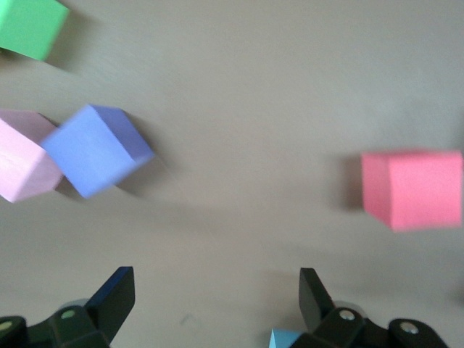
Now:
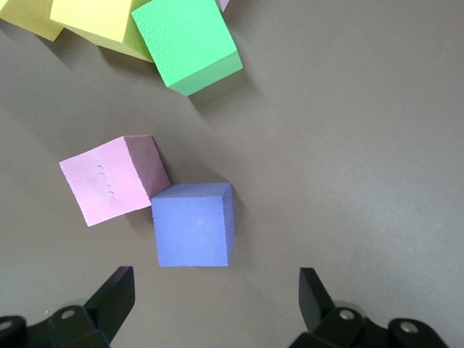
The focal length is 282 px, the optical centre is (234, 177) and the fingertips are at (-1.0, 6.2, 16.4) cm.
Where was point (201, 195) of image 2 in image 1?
[77, 116]
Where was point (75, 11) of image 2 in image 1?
out of view
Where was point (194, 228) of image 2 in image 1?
[87, 145]
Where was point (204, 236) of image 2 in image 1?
[99, 146]
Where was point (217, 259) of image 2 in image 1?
[121, 159]
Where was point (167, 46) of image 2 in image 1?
out of view
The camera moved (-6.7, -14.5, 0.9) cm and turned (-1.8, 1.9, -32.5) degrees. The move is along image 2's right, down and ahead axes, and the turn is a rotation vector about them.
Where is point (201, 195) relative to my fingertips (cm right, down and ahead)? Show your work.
Match in image 1: (77, 116)
Lens distortion: small
With the camera's turn undone = (77, 116) rotated by (1.8, -1.9, 32.5) degrees = (125, 26)
Shift in y = 26 − 195 = -169 px
Pixels from centre = 26 − 177 = -151 px
Depth = (focal length × move down − pixels from centre × move ahead) ÷ shift = (282 × (-14.5) − (-151) × 0.9) ÷ (-169) = (-4089 − (-135.9)) ÷ (-169) = -3953.1 ÷ (-169) = 23.4 cm
Right of the camera = (x − centre x) × depth ÷ focal length = (201 − 234) × 23.4 ÷ 282 = -2.7 cm
Down from the camera = (y − centre y) × depth ÷ focal length = (195 − 177) × 23.4 ÷ 282 = 1.5 cm
From the fingertips = (right, down, depth) − fingertips = (-2.7, 1.5, 23.4) − (-1.0, 6.2, 16.4) = (-1.7, -4.7, 7.0) cm
Between the fingers? no
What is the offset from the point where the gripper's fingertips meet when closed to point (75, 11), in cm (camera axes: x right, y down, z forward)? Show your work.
Match in image 1: out of view, so can't triangulate
Depth ≈ 21.2 cm
Right of the camera ≈ -12.1 cm
Down from the camera ≈ -12.6 cm
From the fingertips = (right, down, depth) − fingertips = (-12.1, -12.6, 21.2) − (-1.0, 6.2, 16.4) = (-11.1, -18.8, 4.8) cm
Between the fingers? no
